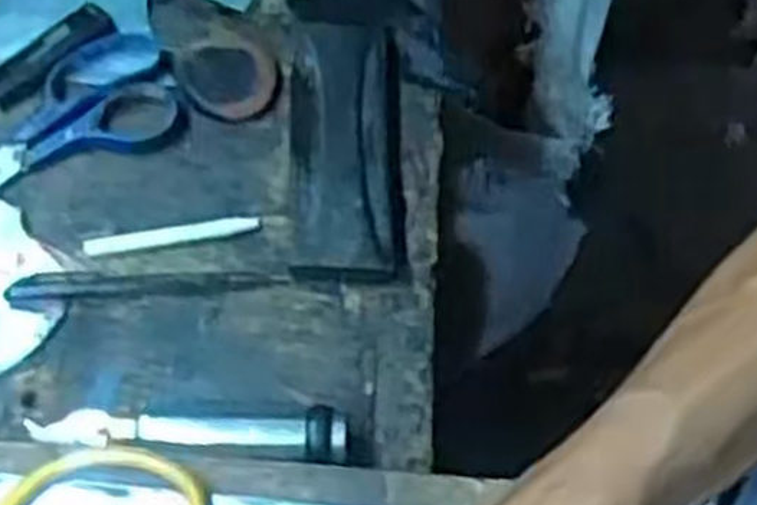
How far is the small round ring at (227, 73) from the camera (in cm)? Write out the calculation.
Edges: (173, 76), (282, 76)
Actual size across the view: about 5.8 cm
Size in the image = 282 - 173 = 109 px
Focal length: about 1150 px
Distance from the camera = focal length * actual size / size in the image = 1150 * 5.8 / 109 = 61.2 cm
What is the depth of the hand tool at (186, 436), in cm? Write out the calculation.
Edges: (25, 423), (348, 442)
Actual size across the view: about 14.2 cm
Size in the image = sqrt((348 - 25)^2 + (442 - 423)^2) = 324 px
Distance from the camera = focal length * actual size / size in the image = 1150 * 14.2 / 324 = 50.4 cm
